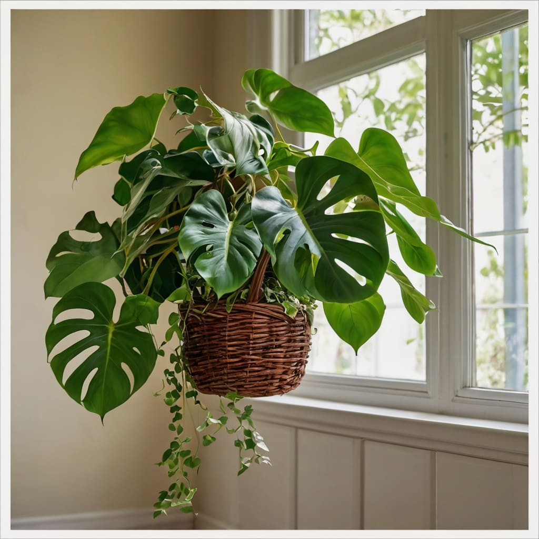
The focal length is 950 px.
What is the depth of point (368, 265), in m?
2.057
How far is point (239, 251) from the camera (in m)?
2.078
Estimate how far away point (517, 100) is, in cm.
299.6
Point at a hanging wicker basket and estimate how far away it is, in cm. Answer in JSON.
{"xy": [246, 345], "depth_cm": 220.5}
